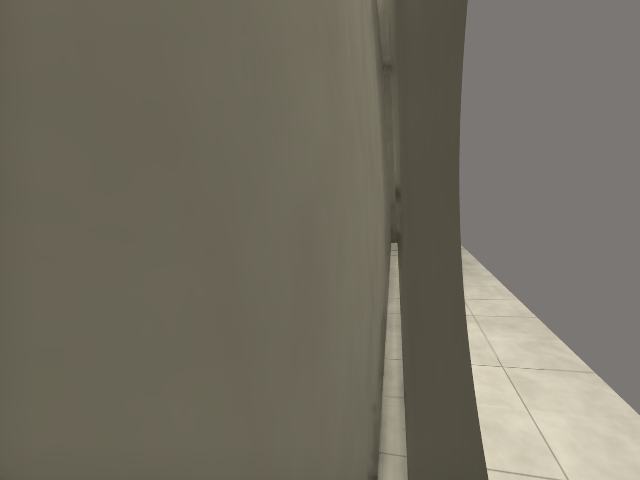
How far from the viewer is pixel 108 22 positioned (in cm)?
10.1

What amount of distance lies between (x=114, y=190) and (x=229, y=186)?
74 millimetres

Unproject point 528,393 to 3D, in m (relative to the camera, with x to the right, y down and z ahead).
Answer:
(0.947, 0.697, 1.293)

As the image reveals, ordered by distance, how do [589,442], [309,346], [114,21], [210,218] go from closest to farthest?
[114,21], [210,218], [309,346], [589,442]

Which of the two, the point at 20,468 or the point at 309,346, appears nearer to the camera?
the point at 20,468

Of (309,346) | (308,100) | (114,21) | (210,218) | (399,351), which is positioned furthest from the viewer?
(399,351)

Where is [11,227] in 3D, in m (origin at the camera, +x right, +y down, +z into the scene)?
(-0.080, -0.003, 0.074)

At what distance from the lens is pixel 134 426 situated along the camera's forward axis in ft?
0.34

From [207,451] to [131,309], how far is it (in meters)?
0.09

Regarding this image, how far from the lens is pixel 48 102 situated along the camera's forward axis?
3.26 inches

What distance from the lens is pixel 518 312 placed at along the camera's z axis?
203.7 centimetres

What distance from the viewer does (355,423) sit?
581 mm

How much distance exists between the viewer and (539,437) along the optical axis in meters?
1.08

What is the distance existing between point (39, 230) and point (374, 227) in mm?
1255

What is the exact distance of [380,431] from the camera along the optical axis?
1.16 m

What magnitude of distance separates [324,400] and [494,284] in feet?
8.98

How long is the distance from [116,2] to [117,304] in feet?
0.36

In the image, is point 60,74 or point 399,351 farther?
point 399,351

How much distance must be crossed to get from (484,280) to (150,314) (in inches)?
121.26

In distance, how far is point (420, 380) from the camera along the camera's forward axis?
0.06m

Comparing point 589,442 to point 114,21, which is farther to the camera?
point 589,442

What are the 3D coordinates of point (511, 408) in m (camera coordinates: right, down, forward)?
(0.820, 0.722, 1.219)

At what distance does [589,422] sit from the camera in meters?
1.12
